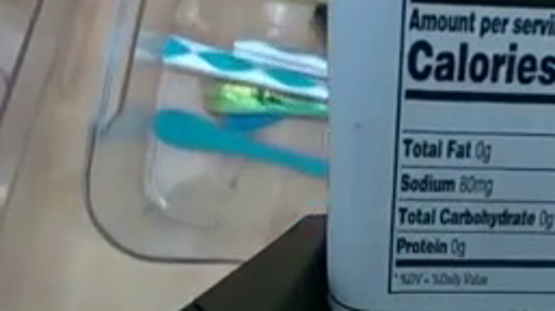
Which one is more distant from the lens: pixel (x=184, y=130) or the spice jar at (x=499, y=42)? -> Pixel (x=184, y=130) is deeper.
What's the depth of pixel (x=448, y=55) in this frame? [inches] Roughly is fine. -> About 3 inches.
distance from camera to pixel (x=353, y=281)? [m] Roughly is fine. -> It's about 0.09 metres away.
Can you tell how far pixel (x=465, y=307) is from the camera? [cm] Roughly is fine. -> Estimated at 9 centimetres.
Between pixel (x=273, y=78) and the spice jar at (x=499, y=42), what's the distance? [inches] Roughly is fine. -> 12 inches
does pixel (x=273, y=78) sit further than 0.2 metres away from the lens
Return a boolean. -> True
